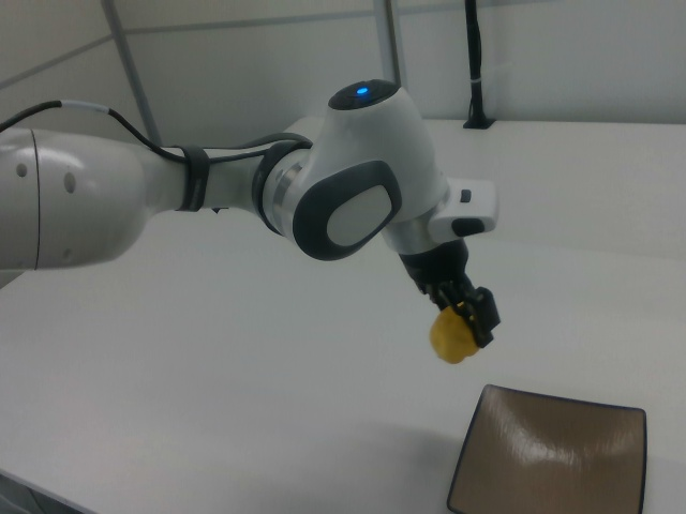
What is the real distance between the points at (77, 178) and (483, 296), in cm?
43.5
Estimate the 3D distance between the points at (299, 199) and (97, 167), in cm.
18.0
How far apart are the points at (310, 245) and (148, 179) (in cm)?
15.8
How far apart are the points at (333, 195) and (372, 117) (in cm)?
8.0
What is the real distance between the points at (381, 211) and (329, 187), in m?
0.056
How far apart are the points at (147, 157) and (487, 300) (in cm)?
38.5
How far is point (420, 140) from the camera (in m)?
0.626
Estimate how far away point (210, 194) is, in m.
0.658
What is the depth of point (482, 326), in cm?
73.5
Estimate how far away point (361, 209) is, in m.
0.603
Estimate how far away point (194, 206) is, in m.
0.657
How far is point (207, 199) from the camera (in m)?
0.659
